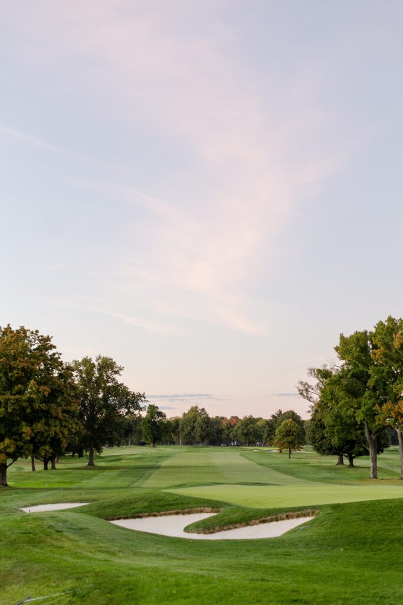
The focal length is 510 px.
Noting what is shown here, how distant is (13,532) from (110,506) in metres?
11.1

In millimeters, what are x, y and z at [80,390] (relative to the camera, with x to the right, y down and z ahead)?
(-15707, 11378, 66562)

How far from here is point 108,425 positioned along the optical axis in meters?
68.1

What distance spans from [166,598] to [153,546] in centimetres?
777

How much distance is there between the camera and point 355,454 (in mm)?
69562

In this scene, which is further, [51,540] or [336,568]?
[51,540]

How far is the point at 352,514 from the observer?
18.5 m

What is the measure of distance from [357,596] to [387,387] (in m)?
40.0

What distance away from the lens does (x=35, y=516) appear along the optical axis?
67.8ft

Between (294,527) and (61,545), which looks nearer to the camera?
(61,545)

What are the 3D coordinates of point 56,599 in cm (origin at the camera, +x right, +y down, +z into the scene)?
(-302, 620, 1070)

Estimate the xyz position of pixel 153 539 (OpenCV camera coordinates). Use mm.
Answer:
(-1801, 8926, 19312)

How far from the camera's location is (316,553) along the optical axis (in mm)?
15148

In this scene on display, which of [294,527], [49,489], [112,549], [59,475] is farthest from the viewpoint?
[59,475]

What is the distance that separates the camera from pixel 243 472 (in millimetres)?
58938

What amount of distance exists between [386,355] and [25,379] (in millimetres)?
32907

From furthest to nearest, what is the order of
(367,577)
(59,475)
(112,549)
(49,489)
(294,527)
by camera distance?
(59,475), (49,489), (294,527), (112,549), (367,577)

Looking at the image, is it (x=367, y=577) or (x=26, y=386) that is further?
(x=26, y=386)

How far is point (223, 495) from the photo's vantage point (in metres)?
29.7

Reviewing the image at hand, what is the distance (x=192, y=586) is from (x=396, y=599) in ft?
13.0

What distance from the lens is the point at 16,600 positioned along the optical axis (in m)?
11.2

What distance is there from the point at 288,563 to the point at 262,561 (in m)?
0.83

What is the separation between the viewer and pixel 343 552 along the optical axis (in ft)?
49.6
